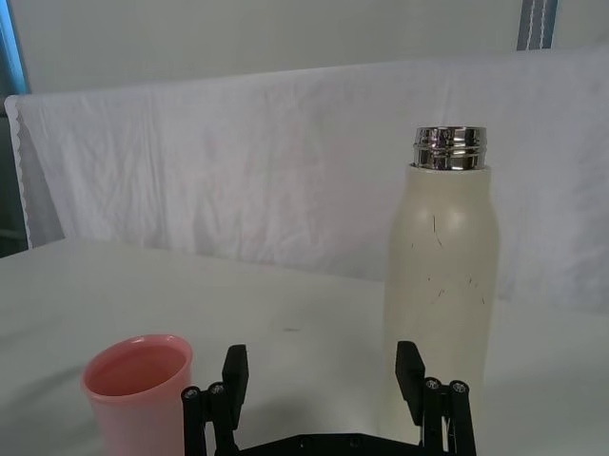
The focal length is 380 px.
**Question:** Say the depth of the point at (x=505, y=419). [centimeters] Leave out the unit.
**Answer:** 29.7

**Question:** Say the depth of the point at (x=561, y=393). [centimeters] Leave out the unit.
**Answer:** 32.3

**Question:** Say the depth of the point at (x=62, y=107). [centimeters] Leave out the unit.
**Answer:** 78.5

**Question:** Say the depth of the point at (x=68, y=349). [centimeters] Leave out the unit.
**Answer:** 40.9

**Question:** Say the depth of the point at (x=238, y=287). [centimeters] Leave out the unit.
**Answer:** 54.4

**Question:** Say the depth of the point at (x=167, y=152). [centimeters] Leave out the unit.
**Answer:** 70.8

